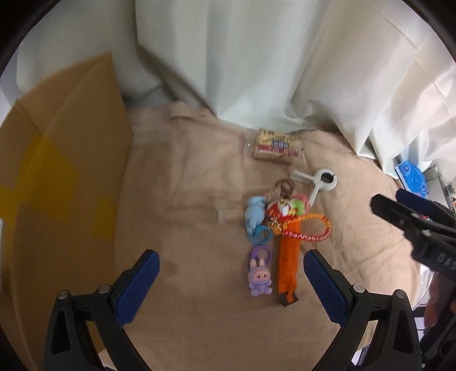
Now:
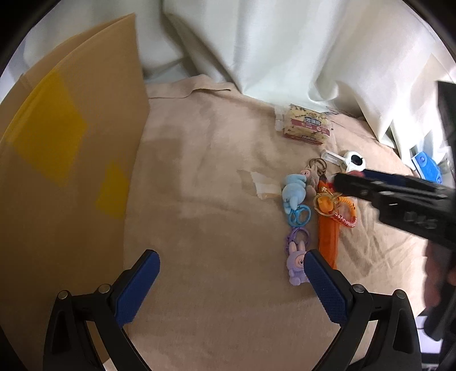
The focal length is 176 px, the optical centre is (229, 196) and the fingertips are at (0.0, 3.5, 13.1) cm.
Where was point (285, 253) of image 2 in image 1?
[247, 268]
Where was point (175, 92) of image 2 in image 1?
[154, 119]
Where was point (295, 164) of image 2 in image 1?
[262, 185]
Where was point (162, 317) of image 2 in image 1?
[146, 318]
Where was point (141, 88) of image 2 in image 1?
[124, 120]
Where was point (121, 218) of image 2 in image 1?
[111, 239]
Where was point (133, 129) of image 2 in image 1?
[118, 159]
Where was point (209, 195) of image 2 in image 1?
[183, 217]
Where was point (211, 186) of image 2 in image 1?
[185, 209]
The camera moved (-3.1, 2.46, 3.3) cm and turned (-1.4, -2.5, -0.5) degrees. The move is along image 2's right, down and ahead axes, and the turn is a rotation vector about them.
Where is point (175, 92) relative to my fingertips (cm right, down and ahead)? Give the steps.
Match in image 1: (154, 119)
Lens distortion: too large to triangulate
Depth ≈ 24.1 cm
Right of the camera ≈ -9.0 cm
Down from the camera ≈ -17.1 cm
Offset = (right, down, depth) - fingertips = (-9.0, -17.1, 24.1) - (0.0, 3.5, 13.1) = (-9.0, -20.6, 11.0) cm
If I closed now, would that point be between the fingertips? no
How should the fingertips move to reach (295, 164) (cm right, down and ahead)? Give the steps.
Match in image 1: (262, 185)
Lens distortion: too large to triangulate
Depth ≈ 23.2 cm
Right of the camera ≈ 9.3 cm
Down from the camera ≈ -4.6 cm
Offset = (right, down, depth) - fingertips = (9.3, -4.6, 23.2) - (0.0, 3.5, 13.1) = (9.3, -8.1, 10.1) cm
If I closed now, would that point be between the fingertips? no
